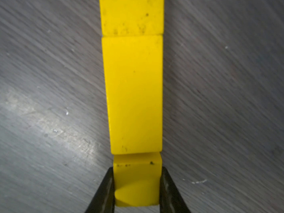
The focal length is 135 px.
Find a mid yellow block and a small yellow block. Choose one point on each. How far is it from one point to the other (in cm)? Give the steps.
Mid yellow block: pixel (134, 93), depth: about 7.1 cm
Small yellow block: pixel (136, 175), depth: about 8.0 cm
Offset across the image: about 4.5 cm
Depth offset = 8.0 - 7.1 = 0.9 cm
Straight-line distance = sqrt(offset across the image^2 + depth offset^2) = sqrt(4.5^2 + 0.9^2) = 4.6 cm
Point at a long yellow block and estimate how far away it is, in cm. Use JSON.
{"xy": [132, 4], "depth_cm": 6.2}
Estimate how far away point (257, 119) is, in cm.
9.3
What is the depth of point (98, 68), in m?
0.082
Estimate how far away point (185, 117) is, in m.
0.090
